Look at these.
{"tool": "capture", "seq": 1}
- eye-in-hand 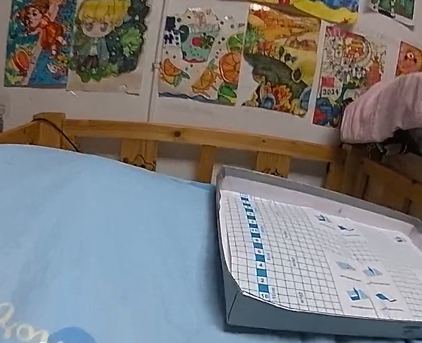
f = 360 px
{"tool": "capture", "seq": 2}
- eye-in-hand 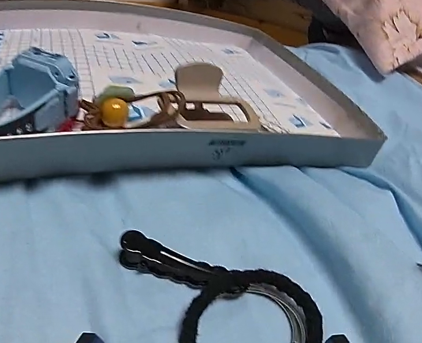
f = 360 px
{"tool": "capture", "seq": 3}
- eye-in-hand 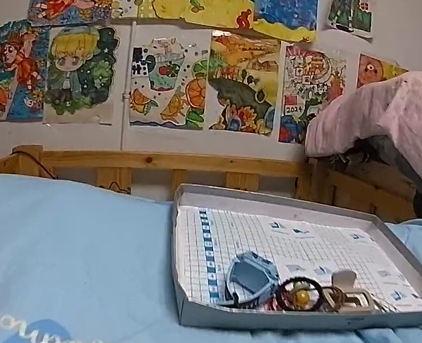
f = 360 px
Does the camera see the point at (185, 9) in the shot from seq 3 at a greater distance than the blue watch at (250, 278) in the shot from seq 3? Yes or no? Yes.
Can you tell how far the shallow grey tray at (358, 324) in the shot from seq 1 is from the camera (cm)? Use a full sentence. The camera sees the shallow grey tray at (358, 324) in the shot from seq 1 at a depth of 27.2 cm.
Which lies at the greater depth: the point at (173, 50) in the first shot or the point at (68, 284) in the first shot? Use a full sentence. Depth comparison of the point at (173, 50) in the first shot and the point at (68, 284) in the first shot: the farther is the point at (173, 50) in the first shot.
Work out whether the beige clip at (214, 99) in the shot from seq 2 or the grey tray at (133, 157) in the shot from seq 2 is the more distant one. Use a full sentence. Of the beige clip at (214, 99) in the shot from seq 2 and the grey tray at (133, 157) in the shot from seq 2, the camera is farther from the beige clip.
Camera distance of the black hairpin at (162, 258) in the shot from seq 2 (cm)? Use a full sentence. From the look of it, the black hairpin at (162, 258) in the shot from seq 2 is 14.3 cm from the camera.
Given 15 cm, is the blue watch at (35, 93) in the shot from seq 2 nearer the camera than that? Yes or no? No.
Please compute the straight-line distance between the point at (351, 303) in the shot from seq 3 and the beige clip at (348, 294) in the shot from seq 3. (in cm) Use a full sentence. Taking depth into account, the point at (351, 303) in the shot from seq 3 and the beige clip at (348, 294) in the shot from seq 3 are 1.1 cm apart.
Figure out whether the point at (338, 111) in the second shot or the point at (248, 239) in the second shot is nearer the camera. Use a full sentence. Comparing how far the point at (248, 239) in the second shot and the point at (338, 111) in the second shot are from the camera, the nearer is the point at (248, 239) in the second shot.
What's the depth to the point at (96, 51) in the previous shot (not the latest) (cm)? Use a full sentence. The point at (96, 51) in the previous shot (not the latest) appears at a camera distance of 29.8 cm.
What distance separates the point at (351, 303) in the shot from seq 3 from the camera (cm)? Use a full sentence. The estimated depth of the point at (351, 303) in the shot from seq 3 from the camera is 35.1 cm.
